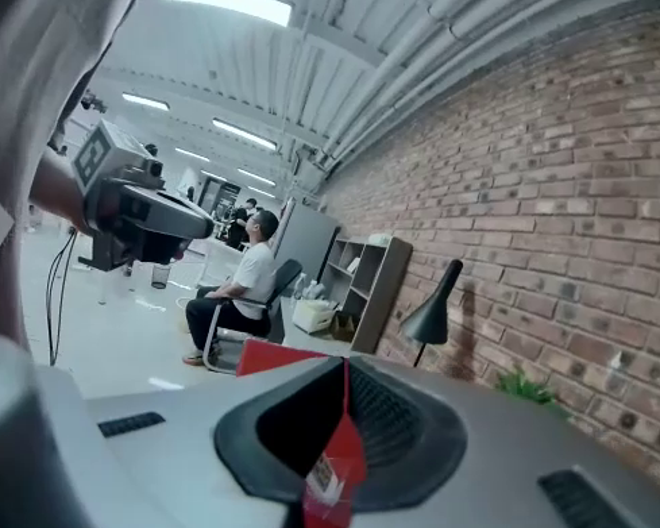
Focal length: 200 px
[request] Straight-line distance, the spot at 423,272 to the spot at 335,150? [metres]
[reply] around 2.568 m
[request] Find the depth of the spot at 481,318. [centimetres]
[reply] around 55.1 cm
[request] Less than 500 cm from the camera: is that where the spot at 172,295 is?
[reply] yes
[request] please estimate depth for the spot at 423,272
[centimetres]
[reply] around 87.8 cm
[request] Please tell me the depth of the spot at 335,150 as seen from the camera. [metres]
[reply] around 2.760 m
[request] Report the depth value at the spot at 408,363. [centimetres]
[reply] around 78.3 cm
